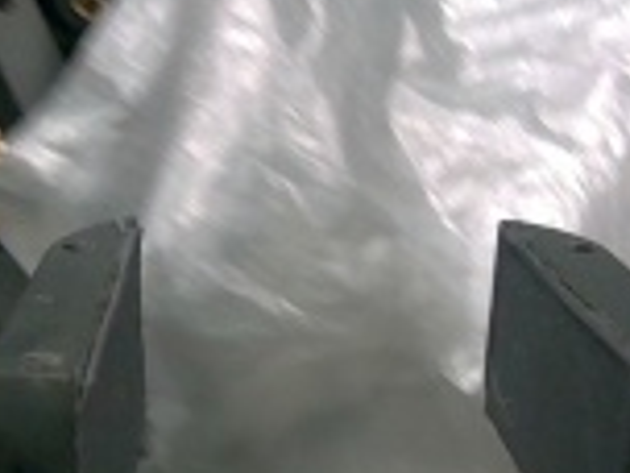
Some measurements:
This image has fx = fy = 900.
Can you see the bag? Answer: Yes
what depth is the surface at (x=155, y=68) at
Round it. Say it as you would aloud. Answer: Thirteen centimetres
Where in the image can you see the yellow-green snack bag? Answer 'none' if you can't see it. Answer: none
